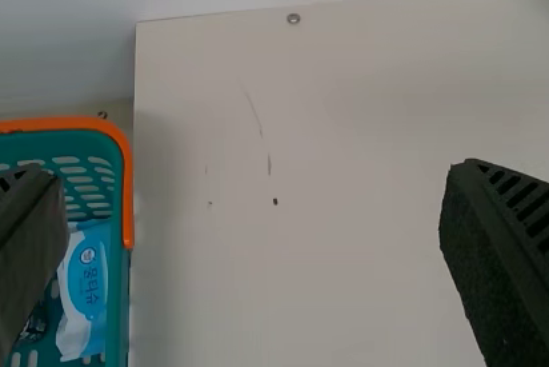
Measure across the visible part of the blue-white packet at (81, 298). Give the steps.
Real size ≈ 13.4 cm
Edge pixels: (79, 357), (85, 223)
Size in pixels = √((85 - 79)² + (357 - 223)²) = 134 px
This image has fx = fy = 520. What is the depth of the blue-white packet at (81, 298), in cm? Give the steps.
Distance = focal length × real size / size in pixels = 520 × 13.4 / 134 = 52.0 cm
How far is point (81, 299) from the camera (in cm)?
51.0
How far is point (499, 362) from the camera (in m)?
0.09
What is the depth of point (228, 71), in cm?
53.3
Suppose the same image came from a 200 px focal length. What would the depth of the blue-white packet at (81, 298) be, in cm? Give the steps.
Distance = focal length × real size / size in pixels = 200 × 13.4 / 134 = 20.0 cm
